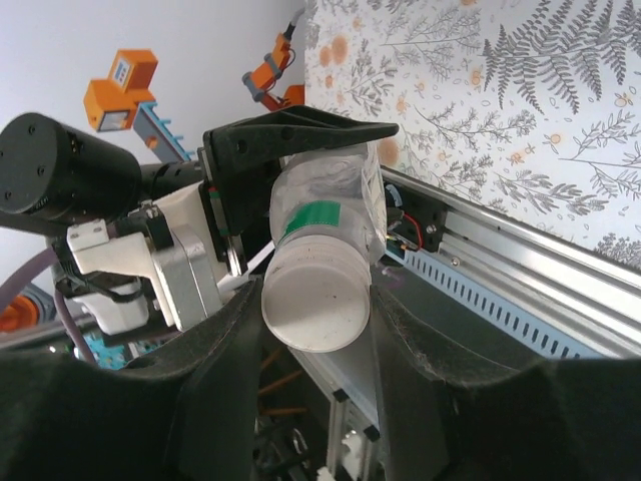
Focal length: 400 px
1. Camera distance of the surface at [347, 84]? Use a full sentence.
Seen from the camera, the surface at [347, 84] lies at a depth of 0.599 m.
2. please estimate depth for the white cap at [314, 300]
Use a full sentence.
The white cap at [314, 300] has a depth from the camera of 0.134 m.
3. How far does the camera sit from the surface at [307, 396]? Use a full sentence.
The estimated depth of the surface at [307, 396] from the camera is 3.295 m.
4. At what distance from the camera does the surface at [515, 294] appear? Use a full sentence.
Relative to the camera, the surface at [515, 294] sits at a depth of 0.436 m.
5. From where the camera stands, is the surface at [523, 153] or the surface at [214, 309] closer? Use a full sentence.
Depth-wise, of the surface at [523, 153] and the surface at [214, 309], the nearer is the surface at [214, 309].
6. Estimate the camera's range to the surface at [200, 24]. Use a full sentence.
From the look of it, the surface at [200, 24] is 0.630 m from the camera.
7. distance from camera to the surface at [472, 319]? Use a full sentence.
The surface at [472, 319] has a depth from the camera of 0.497 m.
8. how far away is the white cap at [314, 300] from the surface at [515, 294]
Use a full sentence.
A string stretched from the surface at [515, 294] to the white cap at [314, 300] would measure 0.374 m.
